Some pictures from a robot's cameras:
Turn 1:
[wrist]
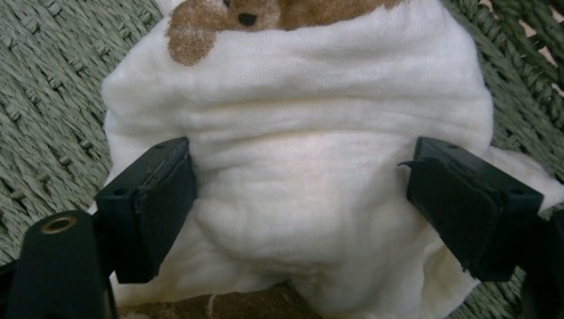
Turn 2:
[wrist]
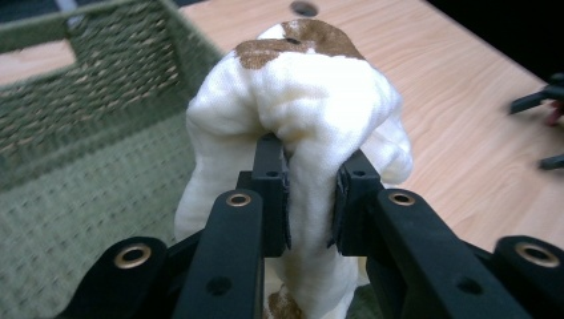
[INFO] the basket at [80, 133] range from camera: 29.2 centimeters
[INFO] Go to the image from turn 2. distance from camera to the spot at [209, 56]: 23.4 centimeters
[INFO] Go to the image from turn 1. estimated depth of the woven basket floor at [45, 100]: 10.9 centimeters
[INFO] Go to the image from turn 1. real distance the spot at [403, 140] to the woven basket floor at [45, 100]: 13.0 centimeters
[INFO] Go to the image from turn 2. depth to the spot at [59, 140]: 28.4 centimeters
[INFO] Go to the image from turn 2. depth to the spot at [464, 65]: 48.3 centimeters
